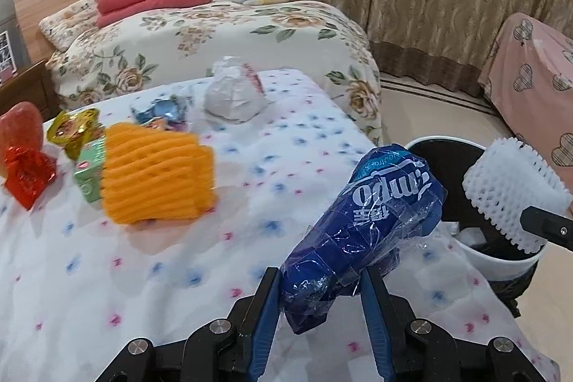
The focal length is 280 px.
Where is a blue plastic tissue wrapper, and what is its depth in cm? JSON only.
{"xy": [392, 197], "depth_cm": 12.4}
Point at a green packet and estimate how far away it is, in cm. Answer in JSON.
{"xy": [89, 164], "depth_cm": 17.3}
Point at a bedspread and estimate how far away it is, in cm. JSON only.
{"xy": [135, 274], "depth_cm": 14.7}
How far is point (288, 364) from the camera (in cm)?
12.5
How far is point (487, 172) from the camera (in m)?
0.18
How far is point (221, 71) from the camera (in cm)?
25.1
